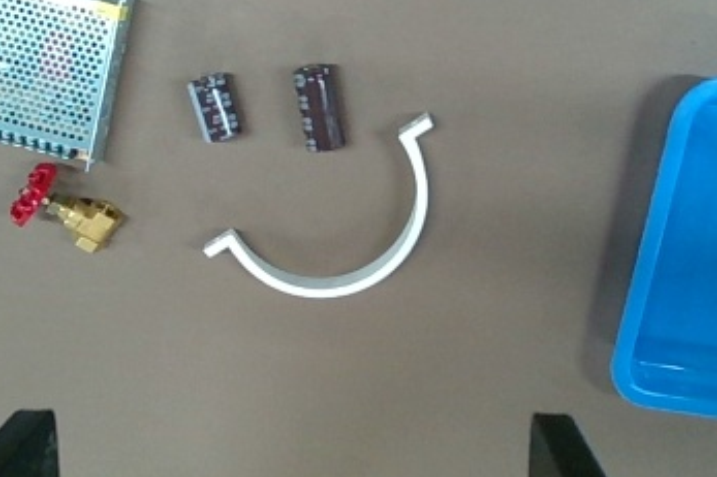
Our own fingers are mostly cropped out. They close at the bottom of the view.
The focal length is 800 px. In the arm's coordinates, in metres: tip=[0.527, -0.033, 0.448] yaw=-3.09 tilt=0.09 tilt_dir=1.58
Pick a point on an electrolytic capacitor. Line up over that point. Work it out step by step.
Electrolytic capacitor: pixel (317, 79)
Spot straight below the gripper: (331, 134)
Offset right in the picture ≈ -0.010 m
Offset up in the picture ≈ 0.041 m
Picture right, in the arm's axes = (cos(yaw), sin(yaw)) = (cos(-3.09), sin(-3.09)) = (-0.999, -0.052)
Picture up, in the arm's axes = (-sin(yaw), cos(yaw)) = (0.052, -0.999)
Move = offset right × picture right + offset up × picture up = -0.010 × (-0.999, -0.052) + 0.041 × (0.052, -0.999) = (0.012, -0.040) m
New position = tip + move = (0.527, -0.033) + (0.012, -0.040) = (0.539, -0.073) m
Length of the move = √(0.012² + (-0.040)²) = 0.042 m
Already lined up (within 0.02 m)? 0.042 ≥ 0.02, so no
